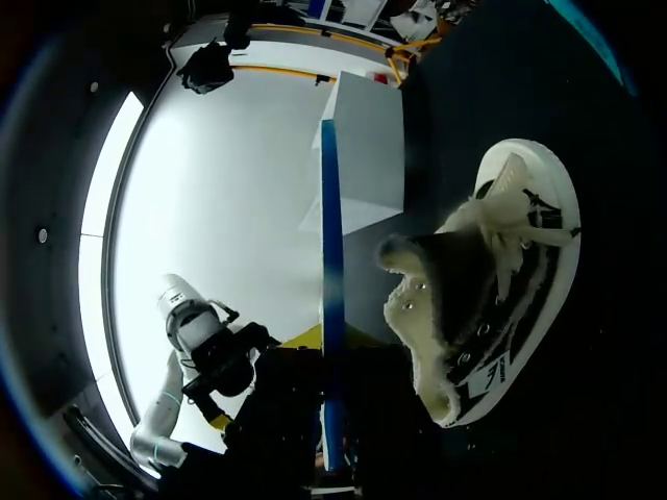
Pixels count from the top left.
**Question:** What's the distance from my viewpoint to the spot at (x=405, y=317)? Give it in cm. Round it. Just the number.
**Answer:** 15

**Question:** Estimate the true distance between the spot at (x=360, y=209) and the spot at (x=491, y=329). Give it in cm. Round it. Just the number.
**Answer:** 31

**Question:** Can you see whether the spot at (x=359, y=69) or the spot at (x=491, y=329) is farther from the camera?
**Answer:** spot at (x=359, y=69)

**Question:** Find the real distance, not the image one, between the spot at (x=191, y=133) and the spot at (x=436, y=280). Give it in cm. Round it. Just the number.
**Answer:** 201

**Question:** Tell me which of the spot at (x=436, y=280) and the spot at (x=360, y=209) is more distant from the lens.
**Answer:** spot at (x=360, y=209)

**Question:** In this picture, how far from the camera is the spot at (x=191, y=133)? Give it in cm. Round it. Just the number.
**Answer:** 135

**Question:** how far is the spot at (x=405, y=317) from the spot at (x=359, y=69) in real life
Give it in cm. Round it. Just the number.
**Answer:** 222

